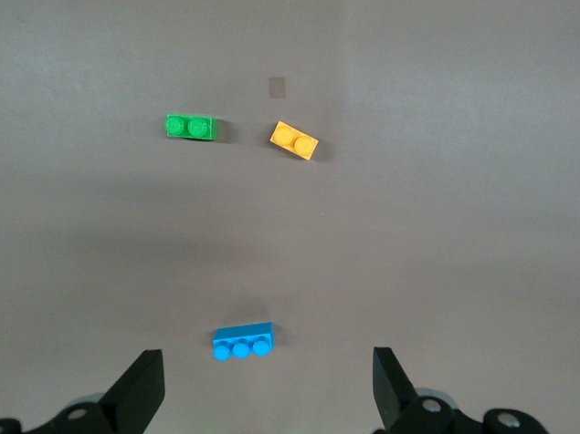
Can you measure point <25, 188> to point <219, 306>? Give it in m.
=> About 0.362m.
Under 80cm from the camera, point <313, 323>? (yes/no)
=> Yes.
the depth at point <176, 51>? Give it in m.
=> About 0.514m.
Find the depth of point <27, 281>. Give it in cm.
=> About 59.3cm.
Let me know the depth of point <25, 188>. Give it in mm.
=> About 559mm.
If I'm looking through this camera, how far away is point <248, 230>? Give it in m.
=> About 0.569m.
